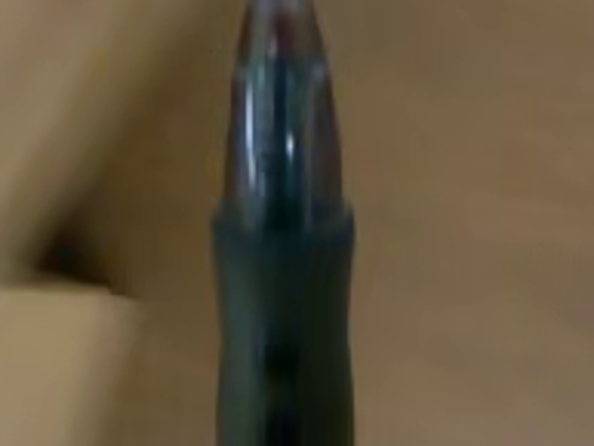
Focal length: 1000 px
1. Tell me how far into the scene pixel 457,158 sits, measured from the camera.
34.0 cm.
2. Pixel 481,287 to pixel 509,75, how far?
7.2 cm.
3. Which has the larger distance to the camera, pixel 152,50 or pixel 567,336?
Pixel 152,50.
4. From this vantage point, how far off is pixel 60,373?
34.5 cm.
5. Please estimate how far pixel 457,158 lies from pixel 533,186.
2.7 cm.
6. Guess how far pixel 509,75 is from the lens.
33.7 cm.
